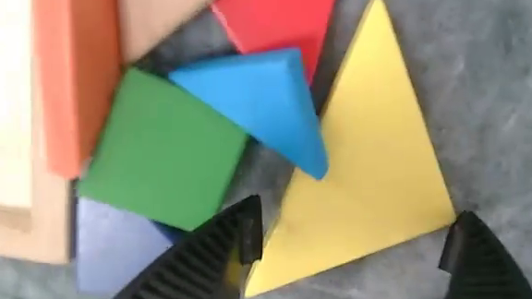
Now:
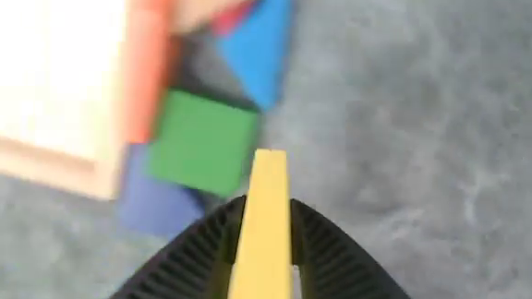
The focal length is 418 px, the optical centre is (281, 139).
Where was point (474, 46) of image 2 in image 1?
out of view
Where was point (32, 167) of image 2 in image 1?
out of view
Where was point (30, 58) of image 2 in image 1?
out of view
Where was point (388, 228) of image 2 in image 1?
hidden
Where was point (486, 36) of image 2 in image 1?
out of view
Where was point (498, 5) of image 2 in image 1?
out of view
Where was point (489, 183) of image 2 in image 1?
out of view
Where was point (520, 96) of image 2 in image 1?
out of view
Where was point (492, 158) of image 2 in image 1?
out of view
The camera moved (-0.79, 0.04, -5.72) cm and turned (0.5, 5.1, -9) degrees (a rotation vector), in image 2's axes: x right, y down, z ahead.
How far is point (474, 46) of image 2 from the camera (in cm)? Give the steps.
Match in image 1: out of view, so can't triangulate
Depth by eye ≈ 16.7 cm
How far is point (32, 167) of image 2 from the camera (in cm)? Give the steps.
Match in image 1: out of view, so can't triangulate
Depth by eye ≈ 17.2 cm
